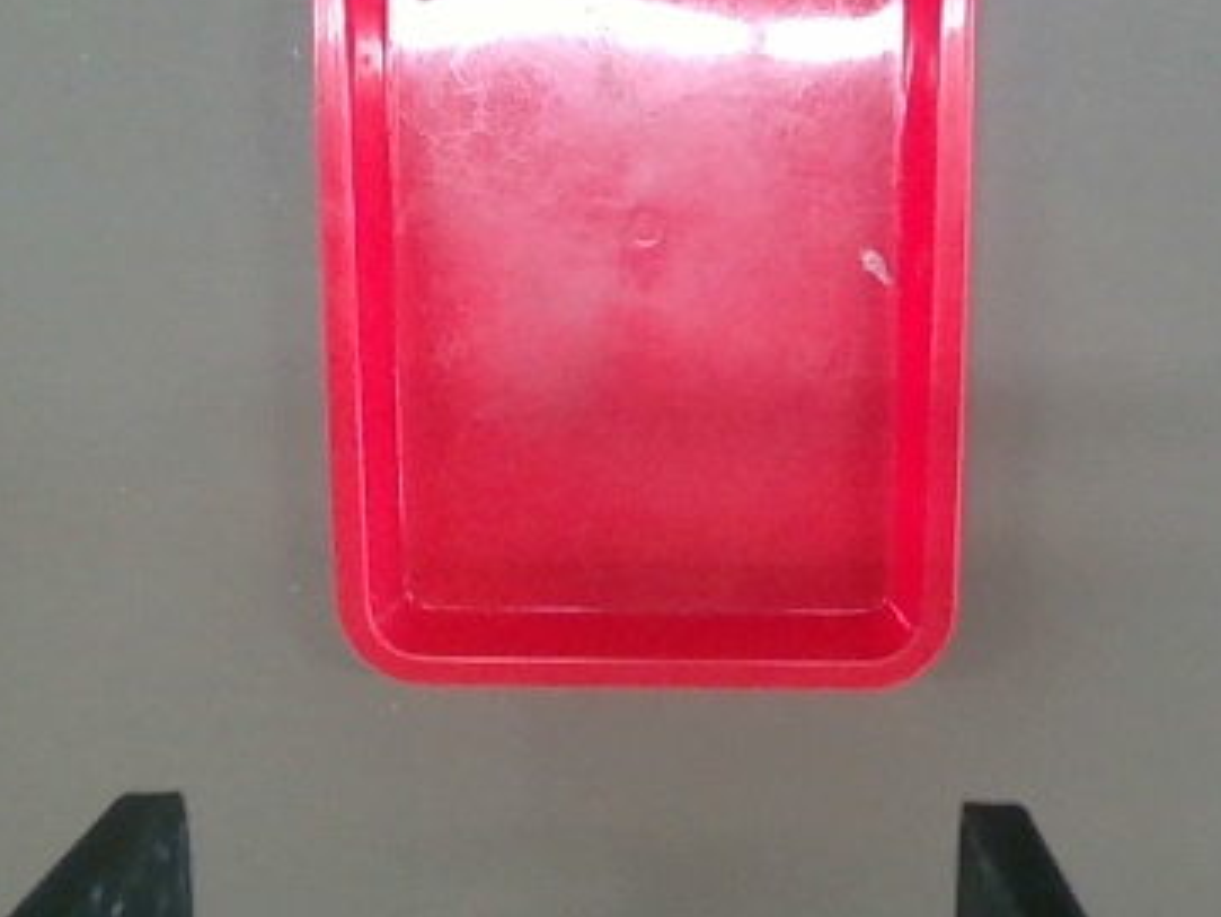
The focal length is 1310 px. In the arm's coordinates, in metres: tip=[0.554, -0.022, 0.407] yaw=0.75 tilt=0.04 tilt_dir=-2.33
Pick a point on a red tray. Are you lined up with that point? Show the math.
Red tray: at (647, 130)
Going straight down, the gripper lands at: (681, 383)
Gap right in the picture ≈ -0.014 m
Gap up in the picture ≈ 0.108 m
Picture right, in the arm's axes = (cos(yaw), sin(yaw)) = (cos(0.75), sin(0.75)) = (0.732, 0.682)
Picture up, in the arm's axes = (-sin(yaw), cos(yaw)) = (-0.682, 0.732)
Move = gap right * picture right + gap up * picture up = -0.014 * (0.732, 0.682) + 0.108 * (-0.682, 0.732) = (-0.084, 0.070) m
New position = tip + move = (0.554, -0.022) + (-0.084, 0.070) = (0.470, 0.048) m
Distance to move = sqrt((-0.084)^2 + 0.070^2) = 0.109 m
Lined up (within 0.02 m)? 0.109 >= 0.02, so no
